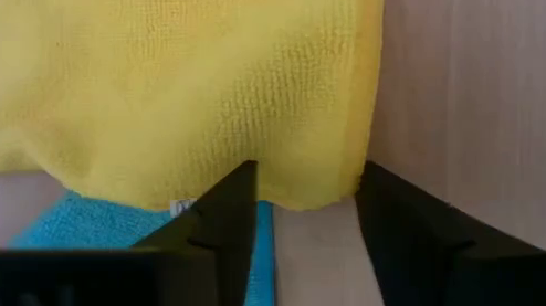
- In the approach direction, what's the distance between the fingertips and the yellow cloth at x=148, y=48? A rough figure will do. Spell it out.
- Two centimetres.
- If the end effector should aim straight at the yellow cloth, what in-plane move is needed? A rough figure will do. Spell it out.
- Left five centimetres / up four centimetres.
